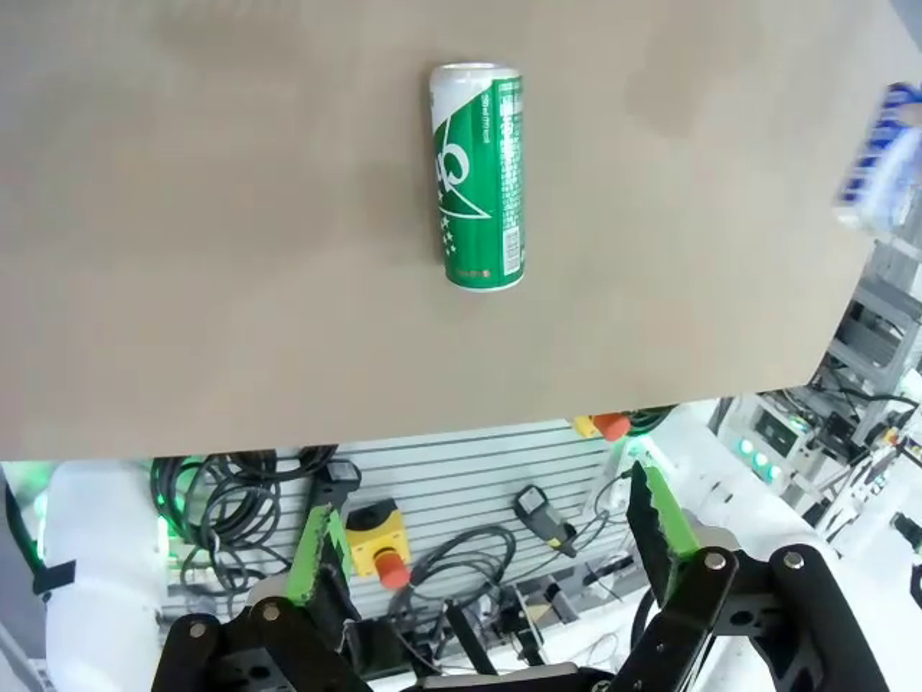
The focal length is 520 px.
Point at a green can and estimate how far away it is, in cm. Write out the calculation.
Pixel: (479, 176)
Edge pixels: (436, 178), (523, 175)
Apparent span = sqrt((523 - 436)^2 + (178 - 175)^2) = 87 px
Physical span ≈ 5.0 cm
Distance = focal length * physical span / apparent span = 520 * 5.0 / 87 = 29.9 cm
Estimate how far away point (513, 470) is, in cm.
74.4
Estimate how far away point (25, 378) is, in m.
0.266
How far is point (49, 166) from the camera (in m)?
0.214
